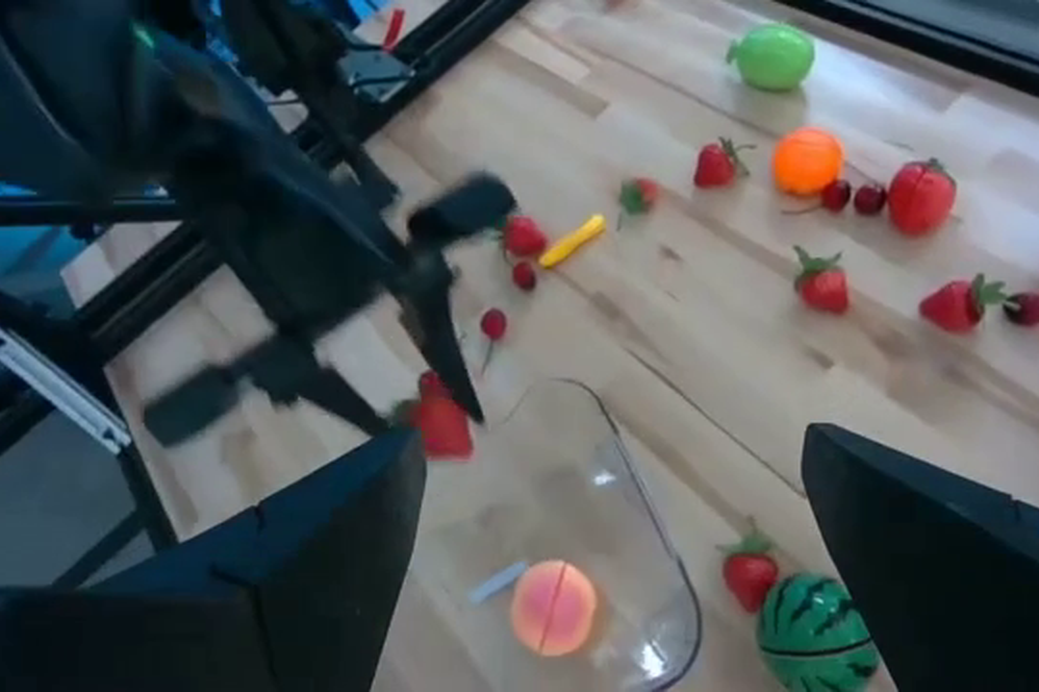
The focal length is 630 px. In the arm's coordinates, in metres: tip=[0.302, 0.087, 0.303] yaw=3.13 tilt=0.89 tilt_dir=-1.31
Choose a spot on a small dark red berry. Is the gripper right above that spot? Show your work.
Small dark red berry: at (1026, 308)
Going straight down, the gripper lands at: (753, 604)
Error right in the image: about 0.192 m
Error up in the image: about 0.170 m
Image right, in the arm's axes = (cos(yaw), sin(yaw)) = (cos(3.13), sin(3.13)) = (-1.000, 0.012)
Image up, in the arm's axes = (-sin(yaw), cos(yaw)) = (-0.012, -1.000)
Move = error right * image right + error up * image up = 0.192 * (-1.000, 0.012) + 0.170 * (-0.012, -1.000) = (-0.194, -0.168) m
Goal = tip + move = (0.302, 0.087) + (-0.194, -0.168) = (0.108, -0.081) m
Length of the move = sqrt((-0.194)^2 + (-0.168)^2) = 0.257 m
Lined up (within 0.02 m)? 0.257 >= 0.02, so no
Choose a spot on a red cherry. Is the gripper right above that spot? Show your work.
Red cherry: at (495, 318)
Going straight down, the gripper lands at: (753, 604)
Error right in the image: about -0.174 m
Error up in the image: about 0.219 m
Image right, in the arm's axes = (cos(yaw), sin(yaw)) = (cos(3.13), sin(3.13)) = (-1.000, 0.012)
Image up, in the arm's axes = (-sin(yaw), cos(yaw)) = (-0.012, -1.000)
Move = error right * image right + error up * image up = -0.174 * (-1.000, 0.012) + 0.219 * (-0.012, -1.000) = (0.171, -0.221) m
Goal = tip + move = (0.302, 0.087) + (0.171, -0.221) = (0.473, -0.134) m
Length of the move = sqrt(0.171^2 + (-0.221)^2) = 0.279 m
Lined up (within 0.02 m)? 0.279 >= 0.02, so no
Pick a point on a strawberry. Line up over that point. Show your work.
Strawberry: at (820, 285)
Going straight down, the gripper lands at: (753, 604)
Error right in the image: about 0.071 m
Error up in the image: about 0.200 m
Image right, in the arm's axes = (cos(yaw), sin(yaw)) = (cos(3.13), sin(3.13)) = (-1.000, 0.012)
Image up, in the arm's axes = (-sin(yaw), cos(yaw)) = (-0.012, -1.000)
Move = error right * image right + error up * image up = 0.071 * (-1.000, 0.012) + 0.200 * (-0.012, -1.000) = (-0.073, -0.199) m
Goal = tip + move = (0.302, 0.087) + (-0.073, -0.199) = (0.229, -0.112) m
Length of the move = sqrt((-0.073)^2 + (-0.199)^2) = 0.212 m
Lined up already (within 0.02 m)? 0.212 >= 0.02, so no
